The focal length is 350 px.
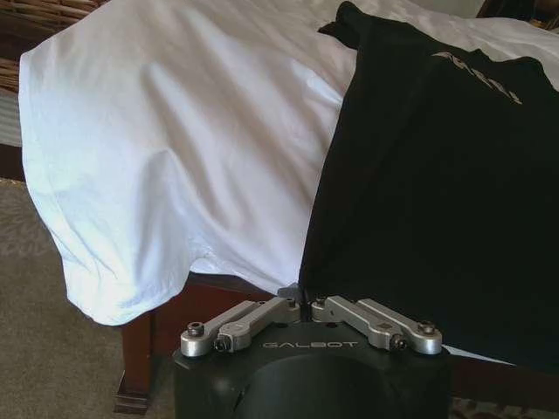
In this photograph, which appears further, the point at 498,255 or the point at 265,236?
the point at 498,255

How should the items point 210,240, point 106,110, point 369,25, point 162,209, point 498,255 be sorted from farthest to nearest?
point 369,25
point 498,255
point 210,240
point 162,209
point 106,110

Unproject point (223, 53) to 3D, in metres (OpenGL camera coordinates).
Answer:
(-0.051, 0.141, -0.301)

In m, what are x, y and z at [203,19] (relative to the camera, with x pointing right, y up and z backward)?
(-0.070, 0.176, -0.309)

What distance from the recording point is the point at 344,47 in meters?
0.487

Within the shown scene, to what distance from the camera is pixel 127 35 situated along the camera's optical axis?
26.5 cm

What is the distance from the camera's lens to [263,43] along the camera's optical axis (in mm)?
400

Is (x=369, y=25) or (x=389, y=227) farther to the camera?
(x=369, y=25)

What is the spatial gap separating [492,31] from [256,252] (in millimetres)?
1631

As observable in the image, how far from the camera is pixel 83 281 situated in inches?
11.89

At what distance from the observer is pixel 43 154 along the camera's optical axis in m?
0.248

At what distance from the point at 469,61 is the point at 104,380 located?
0.883 meters

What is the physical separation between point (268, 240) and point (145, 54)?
6.72 inches

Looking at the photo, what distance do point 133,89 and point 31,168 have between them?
3.83 inches

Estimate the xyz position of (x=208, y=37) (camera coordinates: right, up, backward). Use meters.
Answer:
(-0.064, 0.155, -0.301)

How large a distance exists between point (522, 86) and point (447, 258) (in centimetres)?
49.4

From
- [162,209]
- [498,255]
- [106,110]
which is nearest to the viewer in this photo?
[106,110]

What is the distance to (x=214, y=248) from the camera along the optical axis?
318 millimetres

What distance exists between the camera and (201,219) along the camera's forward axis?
0.891 feet

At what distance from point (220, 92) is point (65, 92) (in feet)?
0.362

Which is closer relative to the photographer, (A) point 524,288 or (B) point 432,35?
(A) point 524,288

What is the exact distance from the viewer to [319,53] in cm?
44.2

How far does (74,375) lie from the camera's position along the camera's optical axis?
2.055 ft
